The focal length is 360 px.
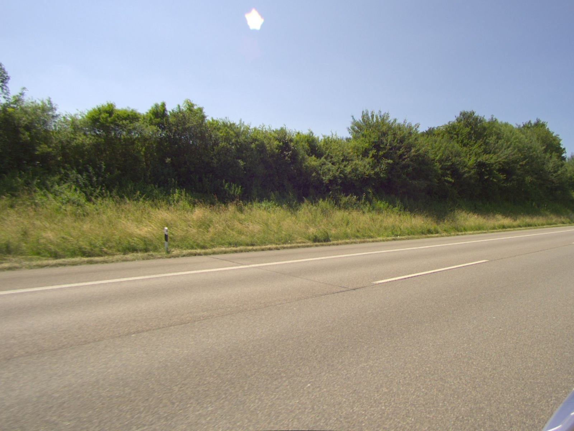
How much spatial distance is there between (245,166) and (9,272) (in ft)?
50.8

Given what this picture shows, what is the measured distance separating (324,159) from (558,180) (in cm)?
6615

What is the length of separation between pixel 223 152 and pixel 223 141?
0.81 m

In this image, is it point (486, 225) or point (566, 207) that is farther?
point (566, 207)

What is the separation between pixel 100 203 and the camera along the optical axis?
15722 mm

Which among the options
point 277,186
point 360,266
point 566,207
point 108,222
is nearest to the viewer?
point 360,266

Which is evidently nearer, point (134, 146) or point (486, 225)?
point (134, 146)

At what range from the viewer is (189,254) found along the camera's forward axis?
12812 mm

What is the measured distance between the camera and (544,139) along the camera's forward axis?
74.0 metres

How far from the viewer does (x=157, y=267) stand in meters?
9.88

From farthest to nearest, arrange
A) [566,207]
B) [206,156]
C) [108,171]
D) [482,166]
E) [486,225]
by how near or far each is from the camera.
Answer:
1. [566,207]
2. [482,166]
3. [486,225]
4. [206,156]
5. [108,171]

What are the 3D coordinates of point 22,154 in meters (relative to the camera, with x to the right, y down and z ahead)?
(-11.90, -2.63, 16.47)

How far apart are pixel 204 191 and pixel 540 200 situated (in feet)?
202

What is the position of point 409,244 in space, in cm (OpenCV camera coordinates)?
(605, 135, 1735)

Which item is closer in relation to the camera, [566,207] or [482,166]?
[482,166]

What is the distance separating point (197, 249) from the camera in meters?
14.6

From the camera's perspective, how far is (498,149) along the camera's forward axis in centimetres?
4987

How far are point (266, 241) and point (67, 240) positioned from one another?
8.22m

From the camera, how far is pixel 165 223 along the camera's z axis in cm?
1615

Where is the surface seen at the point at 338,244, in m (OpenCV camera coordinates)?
(2.54, 1.35, 17.56)

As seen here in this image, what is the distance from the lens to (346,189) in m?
29.4

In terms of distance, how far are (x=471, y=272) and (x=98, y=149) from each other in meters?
17.9

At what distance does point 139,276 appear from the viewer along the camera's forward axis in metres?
8.56
